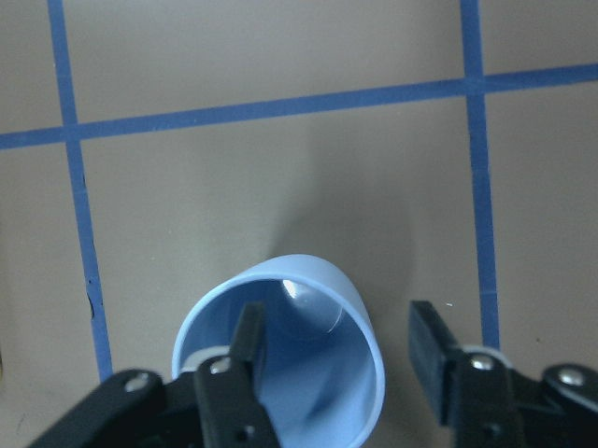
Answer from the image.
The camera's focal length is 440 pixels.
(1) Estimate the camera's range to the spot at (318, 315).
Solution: ~25.7 centimeters.
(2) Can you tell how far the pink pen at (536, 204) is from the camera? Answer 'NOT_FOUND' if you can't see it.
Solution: NOT_FOUND
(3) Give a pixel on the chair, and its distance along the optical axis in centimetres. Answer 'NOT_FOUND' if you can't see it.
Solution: NOT_FOUND
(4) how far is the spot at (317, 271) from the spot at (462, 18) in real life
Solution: ~15.8 centimeters.
